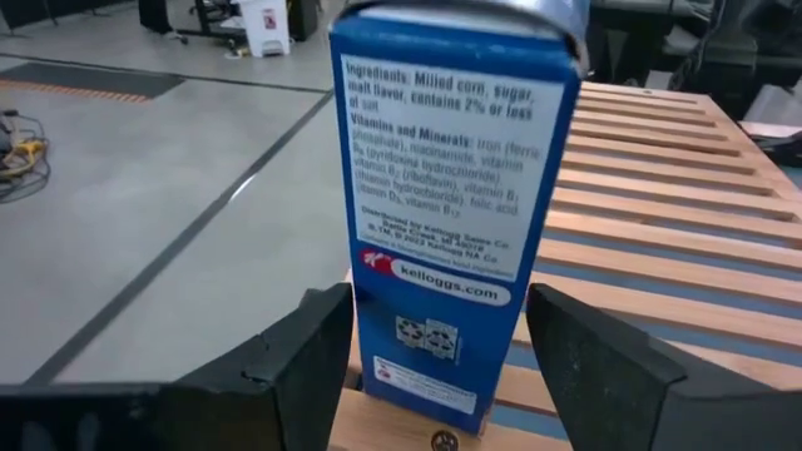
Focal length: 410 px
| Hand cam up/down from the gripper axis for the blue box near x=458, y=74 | up |
